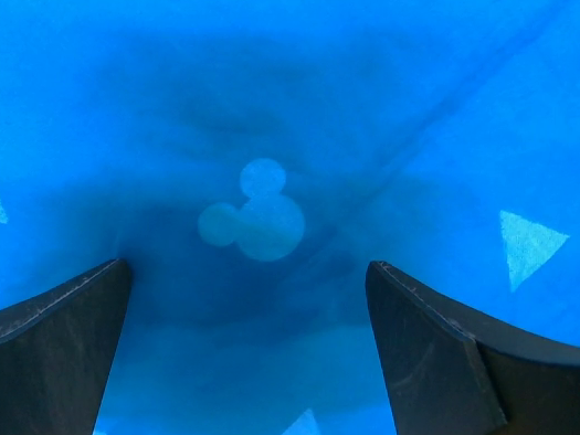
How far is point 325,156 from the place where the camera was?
14.7 cm

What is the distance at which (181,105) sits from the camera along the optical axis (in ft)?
0.441

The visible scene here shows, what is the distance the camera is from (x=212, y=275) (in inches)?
5.81

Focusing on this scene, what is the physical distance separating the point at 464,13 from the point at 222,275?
11.9 centimetres

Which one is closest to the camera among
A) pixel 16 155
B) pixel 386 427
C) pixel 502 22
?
pixel 16 155

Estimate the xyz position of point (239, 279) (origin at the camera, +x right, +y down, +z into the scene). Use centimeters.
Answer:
(-1.8, 2.2, 15.0)

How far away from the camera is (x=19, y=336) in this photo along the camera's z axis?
80mm

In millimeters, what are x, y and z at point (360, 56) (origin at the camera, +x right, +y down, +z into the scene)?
(23, -52, 142)

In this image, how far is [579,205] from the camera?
0.171m

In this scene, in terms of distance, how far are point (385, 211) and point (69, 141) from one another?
10.8cm

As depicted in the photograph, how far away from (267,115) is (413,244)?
0.071 meters

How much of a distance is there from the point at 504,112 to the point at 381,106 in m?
0.046

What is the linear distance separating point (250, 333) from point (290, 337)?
0.048 feet

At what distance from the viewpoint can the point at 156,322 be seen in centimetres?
14.7

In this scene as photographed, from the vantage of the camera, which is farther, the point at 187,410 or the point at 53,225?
the point at 187,410

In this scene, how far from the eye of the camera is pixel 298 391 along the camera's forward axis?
6.42 inches

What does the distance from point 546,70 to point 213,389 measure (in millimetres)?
165

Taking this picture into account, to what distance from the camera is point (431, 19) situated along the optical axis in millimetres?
144

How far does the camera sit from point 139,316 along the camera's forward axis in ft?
0.477

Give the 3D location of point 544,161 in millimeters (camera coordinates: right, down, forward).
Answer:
(94, -21, 164)

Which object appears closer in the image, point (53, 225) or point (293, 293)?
point (53, 225)

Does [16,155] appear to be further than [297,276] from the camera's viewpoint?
No

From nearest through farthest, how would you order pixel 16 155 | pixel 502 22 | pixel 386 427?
pixel 16 155 < pixel 502 22 < pixel 386 427
